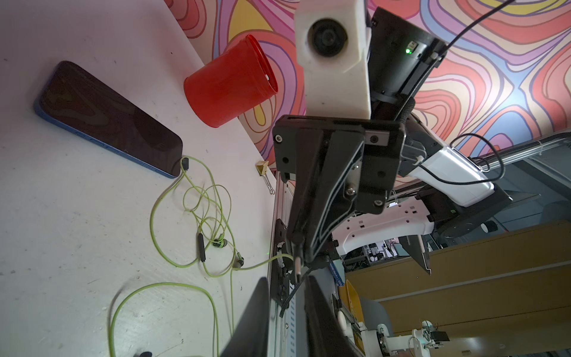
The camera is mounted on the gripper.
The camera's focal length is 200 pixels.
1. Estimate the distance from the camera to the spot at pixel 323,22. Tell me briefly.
4.3 inches.
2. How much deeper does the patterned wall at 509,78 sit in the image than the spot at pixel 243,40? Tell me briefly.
Around 7.5 inches, I think.
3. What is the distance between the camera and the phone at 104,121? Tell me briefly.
8.7 inches or so.
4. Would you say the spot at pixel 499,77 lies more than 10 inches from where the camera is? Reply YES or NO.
YES.
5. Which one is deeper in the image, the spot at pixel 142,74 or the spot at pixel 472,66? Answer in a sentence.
I'd go with the spot at pixel 472,66.
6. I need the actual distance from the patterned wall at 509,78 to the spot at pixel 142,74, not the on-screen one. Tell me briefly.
approx 33.7 inches
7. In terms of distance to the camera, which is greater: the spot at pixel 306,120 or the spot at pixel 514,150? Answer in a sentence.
The spot at pixel 514,150 is the farther one.
